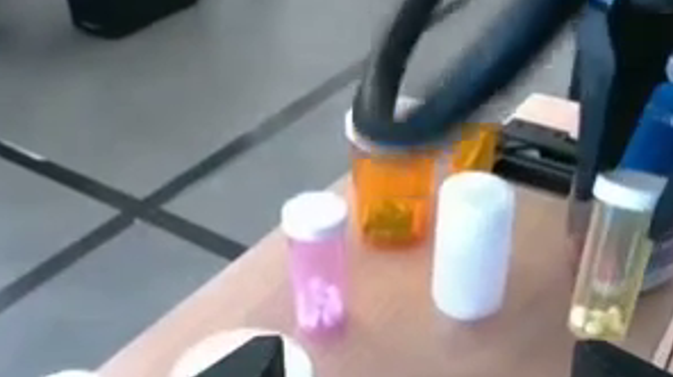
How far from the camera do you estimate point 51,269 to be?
1915 millimetres

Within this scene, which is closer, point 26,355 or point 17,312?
point 26,355

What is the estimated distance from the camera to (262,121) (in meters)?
2.519

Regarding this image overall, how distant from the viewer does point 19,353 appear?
1669 millimetres

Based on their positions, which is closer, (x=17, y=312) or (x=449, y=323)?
(x=449, y=323)

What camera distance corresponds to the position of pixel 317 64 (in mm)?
2887

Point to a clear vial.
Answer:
[612,264]

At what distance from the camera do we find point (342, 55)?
2940mm

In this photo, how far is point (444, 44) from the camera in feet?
10.298

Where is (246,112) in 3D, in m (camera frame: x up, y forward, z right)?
(0.256, 2.572, -0.302)

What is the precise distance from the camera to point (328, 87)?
2.713 m

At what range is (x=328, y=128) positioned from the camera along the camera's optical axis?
2454 millimetres

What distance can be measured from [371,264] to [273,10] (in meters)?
3.122

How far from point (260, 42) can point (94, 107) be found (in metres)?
0.755

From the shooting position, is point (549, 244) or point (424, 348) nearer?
point (424, 348)

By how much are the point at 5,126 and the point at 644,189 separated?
2631 millimetres

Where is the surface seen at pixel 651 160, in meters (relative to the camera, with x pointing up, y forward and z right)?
(0.012, 0.305, 0.133)

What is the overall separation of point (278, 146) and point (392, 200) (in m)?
2.033
